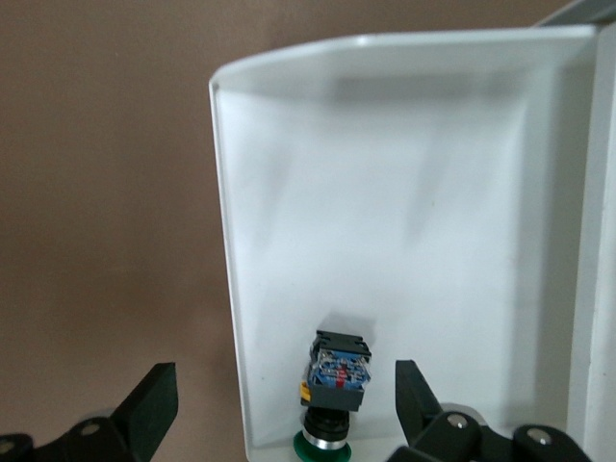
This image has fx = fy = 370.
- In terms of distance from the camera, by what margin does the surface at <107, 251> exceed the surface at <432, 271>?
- 5.6 cm
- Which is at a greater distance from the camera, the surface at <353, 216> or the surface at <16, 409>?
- the surface at <16, 409>
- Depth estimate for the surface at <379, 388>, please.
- 26.8 cm
